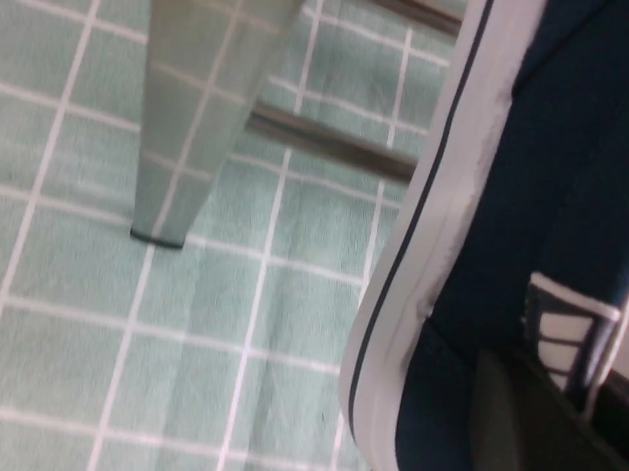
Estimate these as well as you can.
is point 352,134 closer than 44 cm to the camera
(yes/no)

Yes.

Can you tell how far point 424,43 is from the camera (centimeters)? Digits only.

30.2

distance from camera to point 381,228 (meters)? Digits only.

0.274

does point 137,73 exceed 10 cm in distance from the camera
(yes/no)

Yes.

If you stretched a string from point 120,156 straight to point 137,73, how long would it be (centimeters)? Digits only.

3.8

